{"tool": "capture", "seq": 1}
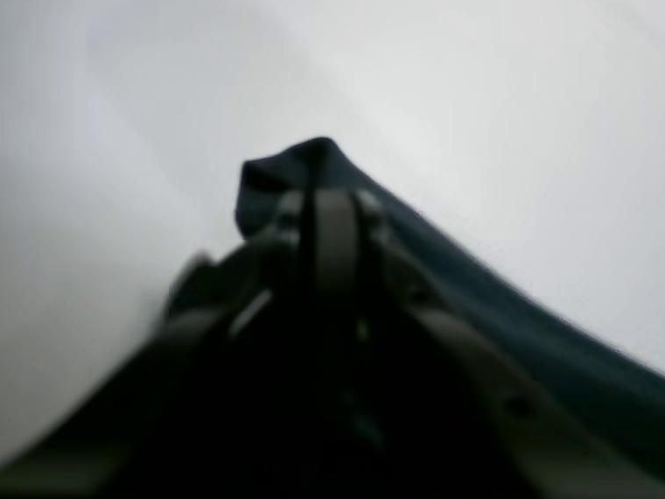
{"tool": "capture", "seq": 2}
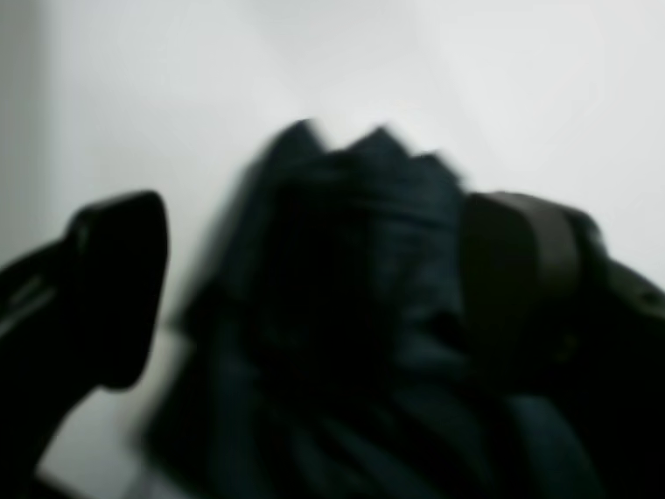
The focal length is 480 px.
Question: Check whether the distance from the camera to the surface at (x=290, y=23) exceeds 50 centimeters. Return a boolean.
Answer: false

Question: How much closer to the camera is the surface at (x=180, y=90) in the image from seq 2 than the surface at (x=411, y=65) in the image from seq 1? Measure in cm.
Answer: 5.9 centimeters

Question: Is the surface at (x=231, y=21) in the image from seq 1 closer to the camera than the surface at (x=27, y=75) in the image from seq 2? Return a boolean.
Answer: false

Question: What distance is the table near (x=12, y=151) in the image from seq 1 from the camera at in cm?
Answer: 19.3 centimeters

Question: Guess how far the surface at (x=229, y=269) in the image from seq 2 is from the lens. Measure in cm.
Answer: 19.1 centimeters

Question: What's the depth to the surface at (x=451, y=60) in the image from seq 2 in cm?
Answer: 27.9 centimeters

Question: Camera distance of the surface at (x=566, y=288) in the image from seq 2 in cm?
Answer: 7.6 centimeters

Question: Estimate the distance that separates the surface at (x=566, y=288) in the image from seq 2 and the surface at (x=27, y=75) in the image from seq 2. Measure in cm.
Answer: 21.0 centimeters

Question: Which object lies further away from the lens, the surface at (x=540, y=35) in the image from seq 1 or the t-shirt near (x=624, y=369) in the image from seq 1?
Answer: the surface at (x=540, y=35) in the image from seq 1

